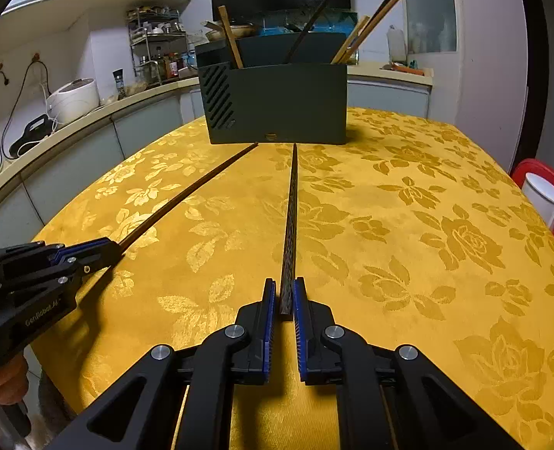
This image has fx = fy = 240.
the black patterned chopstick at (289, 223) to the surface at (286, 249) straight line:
3 centimetres.
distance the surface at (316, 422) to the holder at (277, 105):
33 centimetres.
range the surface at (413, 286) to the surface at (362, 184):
12 centimetres.
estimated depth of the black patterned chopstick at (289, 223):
18 centimetres.
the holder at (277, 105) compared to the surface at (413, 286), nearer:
The surface at (413, 286).
